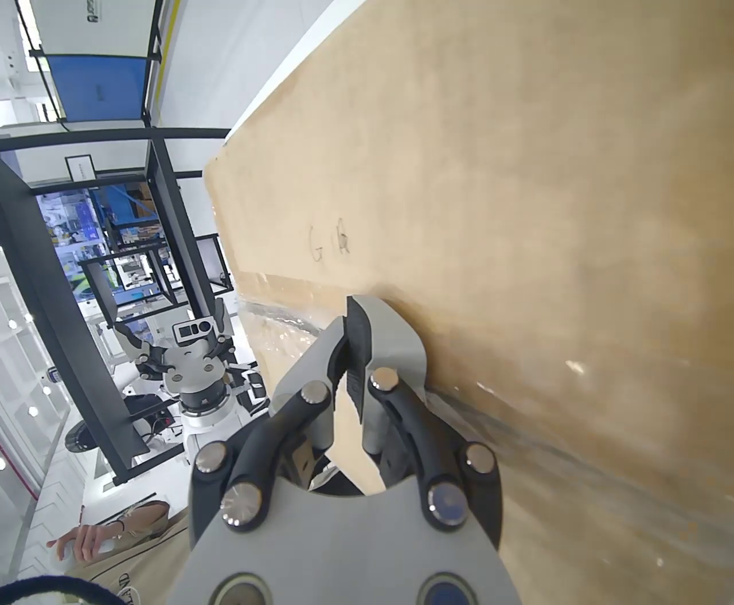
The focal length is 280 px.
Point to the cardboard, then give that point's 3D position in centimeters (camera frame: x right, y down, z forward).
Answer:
[516, 201], at (3.8, -2.4, 6.5)

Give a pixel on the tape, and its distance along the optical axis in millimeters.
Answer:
(274,320), 219 millimeters

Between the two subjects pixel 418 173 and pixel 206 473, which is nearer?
pixel 206 473

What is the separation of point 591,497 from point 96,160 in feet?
13.391

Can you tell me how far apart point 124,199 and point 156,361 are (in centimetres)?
336.6

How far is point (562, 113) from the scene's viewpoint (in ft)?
0.173

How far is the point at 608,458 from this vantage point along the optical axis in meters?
0.066

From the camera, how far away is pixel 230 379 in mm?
417

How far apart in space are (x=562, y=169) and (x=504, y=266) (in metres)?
0.026

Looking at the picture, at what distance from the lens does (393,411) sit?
0.077 metres

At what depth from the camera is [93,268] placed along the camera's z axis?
128.7 centimetres

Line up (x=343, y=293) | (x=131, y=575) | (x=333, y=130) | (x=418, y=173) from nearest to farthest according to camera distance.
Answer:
1. (x=418, y=173)
2. (x=333, y=130)
3. (x=343, y=293)
4. (x=131, y=575)

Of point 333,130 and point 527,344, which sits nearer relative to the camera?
point 527,344

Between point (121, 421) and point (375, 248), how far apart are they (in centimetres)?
102.1

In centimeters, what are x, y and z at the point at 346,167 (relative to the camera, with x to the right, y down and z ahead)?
(-0.5, -5.2, 10.7)

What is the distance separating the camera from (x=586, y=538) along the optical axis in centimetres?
7.7

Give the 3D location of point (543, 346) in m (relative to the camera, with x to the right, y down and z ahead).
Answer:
(0.048, 0.012, 0.071)

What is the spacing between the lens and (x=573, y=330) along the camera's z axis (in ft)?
0.212

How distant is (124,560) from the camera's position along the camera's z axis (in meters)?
0.661
